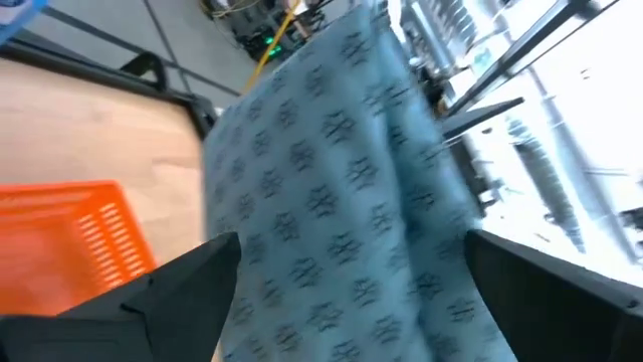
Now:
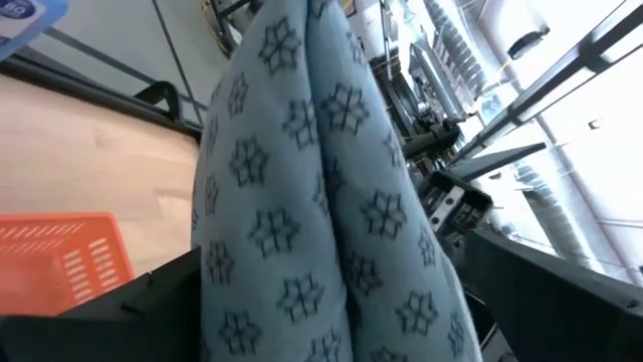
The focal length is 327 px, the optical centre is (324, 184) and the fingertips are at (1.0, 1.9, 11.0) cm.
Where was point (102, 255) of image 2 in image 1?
[113, 218]
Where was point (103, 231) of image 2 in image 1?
[112, 197]
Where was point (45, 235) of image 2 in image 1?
[60, 202]
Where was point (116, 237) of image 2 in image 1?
[123, 202]
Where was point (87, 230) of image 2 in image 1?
[97, 197]
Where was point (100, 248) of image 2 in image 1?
[111, 212]
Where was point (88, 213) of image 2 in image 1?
[96, 181]
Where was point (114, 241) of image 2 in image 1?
[122, 206]
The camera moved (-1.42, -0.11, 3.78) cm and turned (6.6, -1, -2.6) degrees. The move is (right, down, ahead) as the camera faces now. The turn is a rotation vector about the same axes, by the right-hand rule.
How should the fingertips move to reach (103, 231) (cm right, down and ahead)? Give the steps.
In image 1: (112, 197)
Lens distortion: small, but there's too little parallax to triangulate reliably
Depth ≈ 28.0 cm
Right of the camera ≈ -19.1 cm
Down from the camera ≈ 4.1 cm
From the fingertips = (right, down, depth) - fingertips = (-19.1, 4.1, 28.0) - (1.0, 1.9, 11.0) = (-20.1, 2.2, 17.0) cm
If I closed now, would that point be between the fingertips? no
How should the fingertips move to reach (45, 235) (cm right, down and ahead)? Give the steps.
In image 1: (60, 202)
Lens distortion: small
Without the rotation = (60, 202) rotated by (-6.6, 1, 2.6) degrees = (65, 228)
Parallax in x = 65 - 45 = 20 px
Pixels from centre = 65 - 324 = -259 px
Depth = (focal length · move right - pixels from centre · move ahead) / parallax = (327 · (-1.42) - (-259) · 3.78) / 20 = (-464.34 - (-979.02)) / 20 = 514.68 / 20 = 25.7 cm
Right of the camera ≈ -22.2 cm
Down from the camera ≈ 4.1 cm
From the fingertips = (right, down, depth) - fingertips = (-22.2, 4.1, 25.7) - (1.0, 1.9, 11.0) = (-23.2, 2.2, 14.7) cm
If I closed now, would that point be between the fingertips? no
